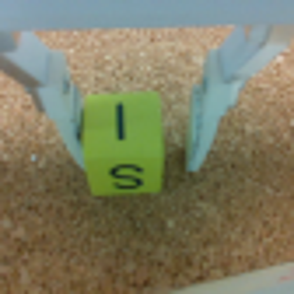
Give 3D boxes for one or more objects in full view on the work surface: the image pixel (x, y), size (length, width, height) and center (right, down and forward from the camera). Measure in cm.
yellow-green letter cube: [124, 138]; [3.6, 3.4, 3.6]; [-1.1, 0.0, 17.3] cm

